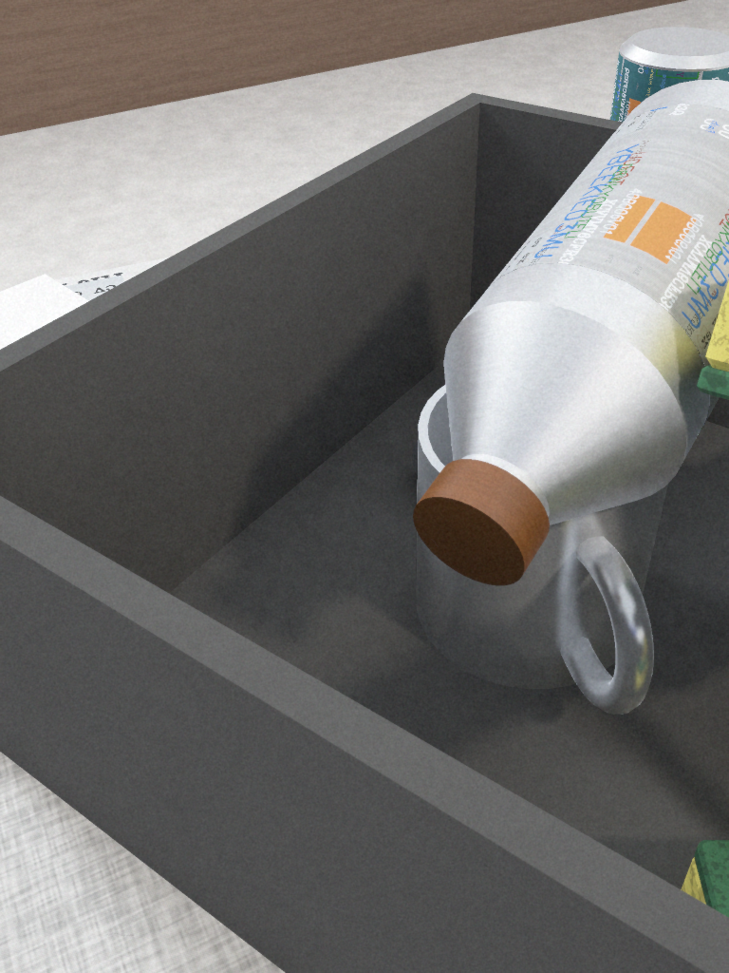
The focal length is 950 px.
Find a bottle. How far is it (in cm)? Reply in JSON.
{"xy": [589, 343], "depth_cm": 22.1}
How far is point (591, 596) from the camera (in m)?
0.29
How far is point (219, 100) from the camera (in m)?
3.12
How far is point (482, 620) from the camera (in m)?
0.30
